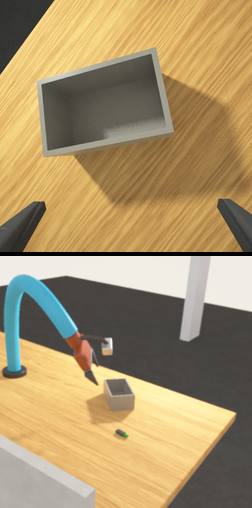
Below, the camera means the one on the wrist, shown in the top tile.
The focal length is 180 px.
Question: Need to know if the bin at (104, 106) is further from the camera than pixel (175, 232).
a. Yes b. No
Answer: a

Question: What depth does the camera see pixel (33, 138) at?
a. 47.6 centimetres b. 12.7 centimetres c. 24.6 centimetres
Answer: c

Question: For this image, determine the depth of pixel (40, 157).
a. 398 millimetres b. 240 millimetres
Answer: b

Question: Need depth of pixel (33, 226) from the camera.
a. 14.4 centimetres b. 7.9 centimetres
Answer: b

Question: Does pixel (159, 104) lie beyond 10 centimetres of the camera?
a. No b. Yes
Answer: b

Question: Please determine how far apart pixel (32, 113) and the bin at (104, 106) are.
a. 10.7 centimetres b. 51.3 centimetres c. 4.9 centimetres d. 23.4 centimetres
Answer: a

